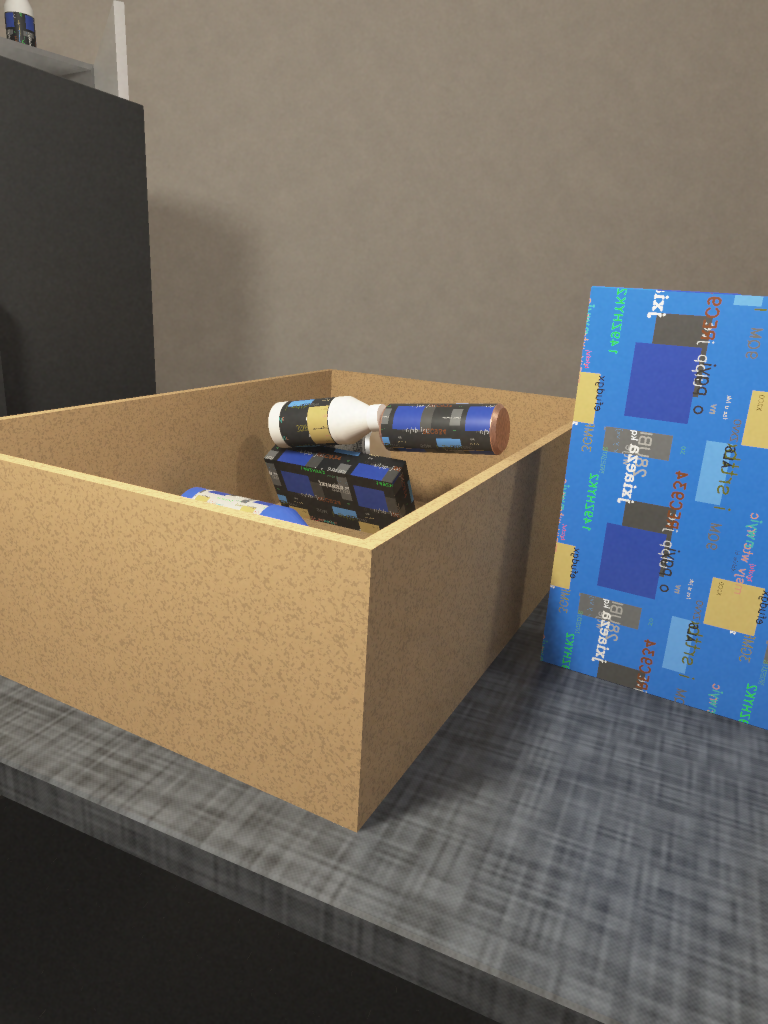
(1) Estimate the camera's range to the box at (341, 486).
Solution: 82.8 cm.
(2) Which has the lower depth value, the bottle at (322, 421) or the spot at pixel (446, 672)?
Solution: The spot at pixel (446, 672).
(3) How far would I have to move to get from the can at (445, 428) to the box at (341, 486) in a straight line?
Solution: 15.5 cm.
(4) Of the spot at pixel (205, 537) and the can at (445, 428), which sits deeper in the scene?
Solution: The can at (445, 428).
